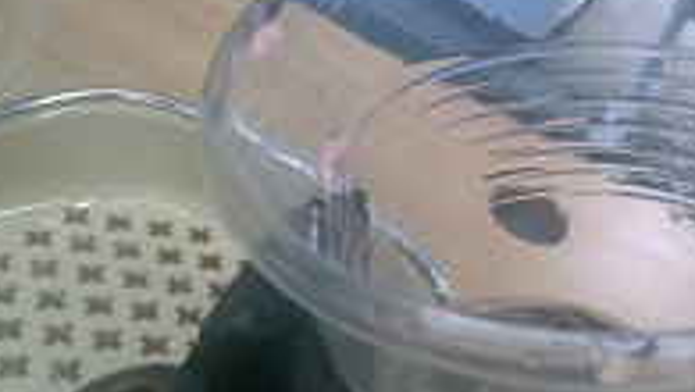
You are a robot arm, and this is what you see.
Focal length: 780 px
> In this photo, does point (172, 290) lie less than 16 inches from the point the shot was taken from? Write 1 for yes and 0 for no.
1
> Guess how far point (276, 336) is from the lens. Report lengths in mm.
73 millimetres
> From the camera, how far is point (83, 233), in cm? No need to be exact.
23 centimetres
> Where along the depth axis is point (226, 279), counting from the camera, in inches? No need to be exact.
9 inches
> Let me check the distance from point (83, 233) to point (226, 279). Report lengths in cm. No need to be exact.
4 centimetres
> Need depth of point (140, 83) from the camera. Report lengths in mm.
458 millimetres
